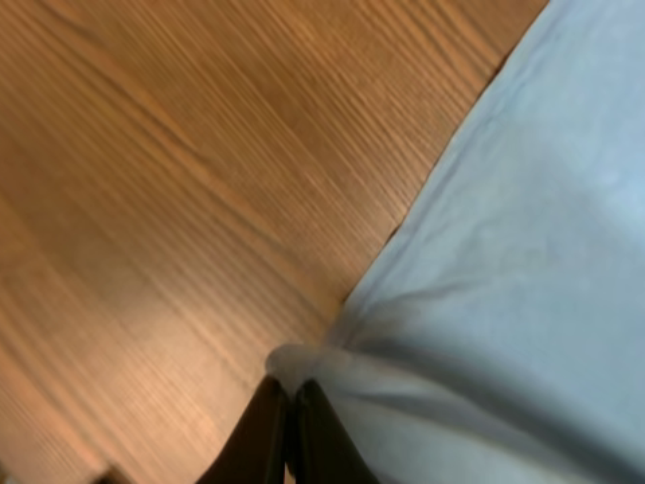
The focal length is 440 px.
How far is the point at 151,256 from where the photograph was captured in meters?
0.272

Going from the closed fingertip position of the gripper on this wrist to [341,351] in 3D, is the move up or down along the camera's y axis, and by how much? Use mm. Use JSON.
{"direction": "down", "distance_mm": 35}

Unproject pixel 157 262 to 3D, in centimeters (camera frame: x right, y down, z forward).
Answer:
(-10.6, 1.3, 27.3)

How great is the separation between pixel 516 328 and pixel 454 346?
0.124 feet

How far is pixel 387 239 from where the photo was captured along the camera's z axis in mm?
266

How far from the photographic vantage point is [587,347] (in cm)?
27.0

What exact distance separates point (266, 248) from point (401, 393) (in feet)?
0.404

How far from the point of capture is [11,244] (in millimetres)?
274

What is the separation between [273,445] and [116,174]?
0.247 meters

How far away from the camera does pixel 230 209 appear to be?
267 millimetres

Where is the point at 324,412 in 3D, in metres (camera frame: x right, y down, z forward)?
(0.000, 0.030, 0.076)

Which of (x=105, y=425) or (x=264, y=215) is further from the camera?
(x=105, y=425)

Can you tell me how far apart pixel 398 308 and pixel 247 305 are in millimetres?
94

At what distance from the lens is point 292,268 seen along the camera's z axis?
0.887 feet

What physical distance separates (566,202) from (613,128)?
4.7 cm

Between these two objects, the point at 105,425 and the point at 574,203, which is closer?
the point at 574,203

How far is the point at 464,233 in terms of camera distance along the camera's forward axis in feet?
0.866

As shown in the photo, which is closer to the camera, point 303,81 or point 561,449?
point 303,81

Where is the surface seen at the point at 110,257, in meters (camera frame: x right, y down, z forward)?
(-0.137, 0.010, 0.273)

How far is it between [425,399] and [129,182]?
0.752 ft

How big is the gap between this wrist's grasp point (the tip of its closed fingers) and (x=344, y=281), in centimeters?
17.7

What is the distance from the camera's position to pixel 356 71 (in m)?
0.254

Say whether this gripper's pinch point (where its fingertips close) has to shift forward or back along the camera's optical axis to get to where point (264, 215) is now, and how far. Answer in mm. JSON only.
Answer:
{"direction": "forward", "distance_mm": 172}

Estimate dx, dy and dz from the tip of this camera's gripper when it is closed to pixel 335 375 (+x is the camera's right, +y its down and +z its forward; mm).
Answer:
(15, 50, 181)

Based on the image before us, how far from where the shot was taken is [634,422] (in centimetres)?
27.5
